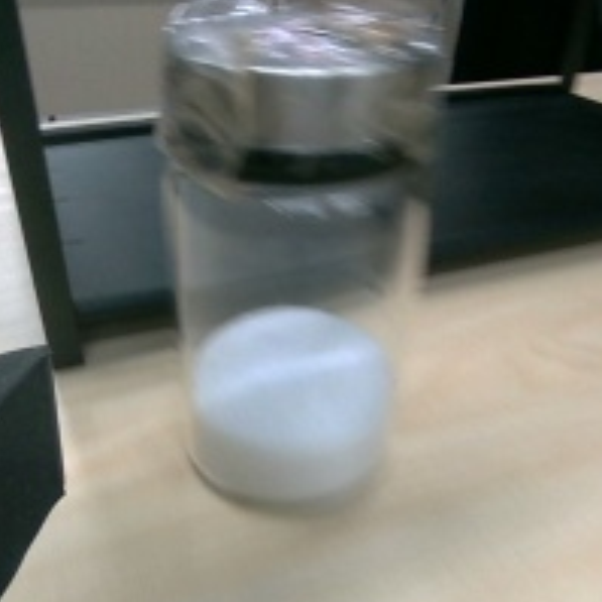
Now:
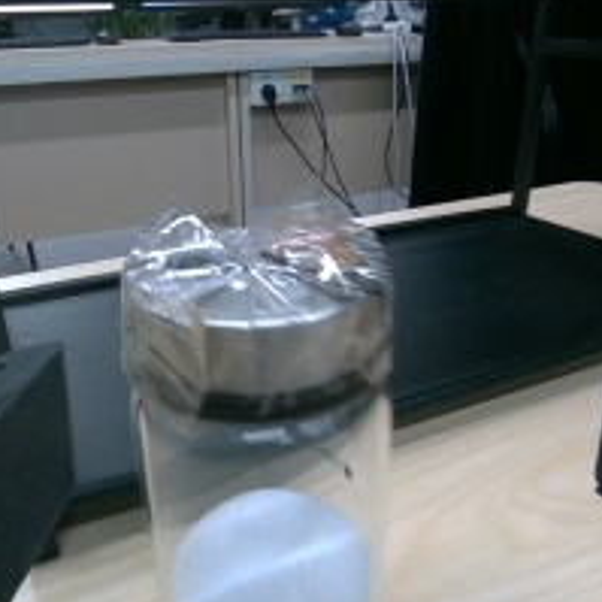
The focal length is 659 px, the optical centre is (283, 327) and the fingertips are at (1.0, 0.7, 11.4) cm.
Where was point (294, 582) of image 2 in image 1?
[316, 383]
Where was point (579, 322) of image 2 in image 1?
out of view
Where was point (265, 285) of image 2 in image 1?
[311, 44]
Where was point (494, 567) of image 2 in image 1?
[508, 400]
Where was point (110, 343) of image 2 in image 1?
[143, 184]
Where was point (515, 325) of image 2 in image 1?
[551, 191]
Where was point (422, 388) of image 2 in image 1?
[452, 238]
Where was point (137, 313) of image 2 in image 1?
[180, 65]
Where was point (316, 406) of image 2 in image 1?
[356, 173]
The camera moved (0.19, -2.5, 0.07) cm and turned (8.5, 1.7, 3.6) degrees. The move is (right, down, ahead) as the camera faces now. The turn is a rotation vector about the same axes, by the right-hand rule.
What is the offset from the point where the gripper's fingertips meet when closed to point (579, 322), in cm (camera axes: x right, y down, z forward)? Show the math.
In image 1: out of view, so can't triangulate
Depth ≈ 33.7 cm
Right of the camera = (x - centre x) × depth / focal length = (579 - 283) × 33.7 / 659 = 15.1 cm
Down from the camera = (y - centre y) × depth / focal length = (322 - 327) × 33.7 / 659 = -0.3 cm
Offset = (right, down, depth) - fingertips = (15.1, -0.3, 33.7) - (1.0, 0.7, 11.4) = (14.1, -1.0, 22.3) cm
If I closed now, would that point be between the fingertips? no
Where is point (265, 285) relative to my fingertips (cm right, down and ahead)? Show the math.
In image 1: (311, 44)
Lens distortion: small
With the camera's turn undone = (311, 44) rotated by (-8.5, -1.7, -3.6) degrees = (277, 153)
Disparity in y = 153 - 285 = -132 px
Pixels from centre = 153 - 327 = -174 px
Depth = (focal length × move down - pixels from centre × move ahead) / disparity = (659 × (-2.5) - (-174) × 0.07) / (-132) = (-1647.5 - (-12.18)) / (-132) = -1635.32 / (-132) = 12.4 cm
Right of the camera = (x - centre x) × depth / focal length = (265 - 283) × 12.4 / 659 = -0.3 cm
Down from the camera = (y - centre y) × depth / focal length = (285 - 327) × 12.4 / 659 = -0.8 cm
Offset = (right, down, depth) - fingertips = (-0.3, -0.8, 12.4) - (1.0, 0.7, 11.4) = (-1.3, -1.5, 1.0) cm
If I closed now, would that point be between the fingertips? maybe
